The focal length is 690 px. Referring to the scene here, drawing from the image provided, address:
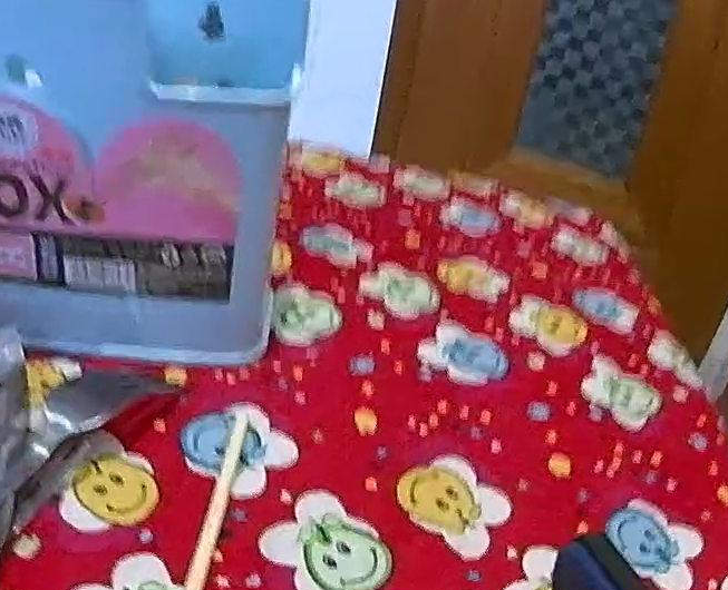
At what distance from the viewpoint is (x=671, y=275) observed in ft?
4.57

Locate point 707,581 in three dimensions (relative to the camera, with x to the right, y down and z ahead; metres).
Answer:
(0.121, 0.093, 0.198)

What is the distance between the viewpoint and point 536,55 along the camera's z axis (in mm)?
1314

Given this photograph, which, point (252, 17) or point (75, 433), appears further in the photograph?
point (252, 17)

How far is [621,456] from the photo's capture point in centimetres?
25.1

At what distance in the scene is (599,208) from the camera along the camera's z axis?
55.10 inches

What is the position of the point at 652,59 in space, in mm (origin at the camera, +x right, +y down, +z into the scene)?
(591, -476, 1237)

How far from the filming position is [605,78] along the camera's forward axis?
1289 millimetres

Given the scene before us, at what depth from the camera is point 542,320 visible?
1.087ft

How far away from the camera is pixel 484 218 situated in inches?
17.17

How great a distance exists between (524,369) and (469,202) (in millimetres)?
191

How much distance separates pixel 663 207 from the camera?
134.3cm

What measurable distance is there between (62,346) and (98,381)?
0.05 metres

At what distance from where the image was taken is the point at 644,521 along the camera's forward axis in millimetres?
220

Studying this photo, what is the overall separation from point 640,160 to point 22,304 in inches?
52.33

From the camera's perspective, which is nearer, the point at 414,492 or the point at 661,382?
the point at 414,492

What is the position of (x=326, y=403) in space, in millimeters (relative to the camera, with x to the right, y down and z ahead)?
(-14, 40, 250)

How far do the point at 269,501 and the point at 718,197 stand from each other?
136.2cm

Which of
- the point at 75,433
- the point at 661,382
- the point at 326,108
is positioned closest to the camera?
the point at 75,433

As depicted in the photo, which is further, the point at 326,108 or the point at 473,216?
the point at 326,108

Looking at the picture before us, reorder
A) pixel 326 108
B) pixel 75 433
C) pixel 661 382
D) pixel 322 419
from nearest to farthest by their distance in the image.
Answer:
pixel 75 433, pixel 322 419, pixel 661 382, pixel 326 108

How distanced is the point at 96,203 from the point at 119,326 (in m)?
0.05
